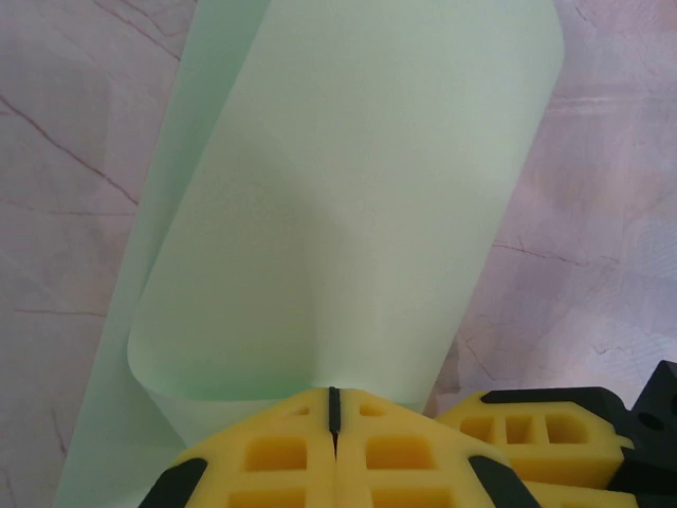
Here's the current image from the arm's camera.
Q1. How far in the gripper's pointing direction does the paper at column 321, row 258 lie beyond the fingertips? Reply in plain English.
A1. The fingertips would draw level with the paper at column 321, row 258 after a forward move of 1.8 centimetres.

Q2. For alignment with the paper at column 321, row 258, what lateral step should the arm take? Reply in plain English.
A2. Measured left/right from the fingertips, the paper at column 321, row 258 sits 0.3 centimetres left.

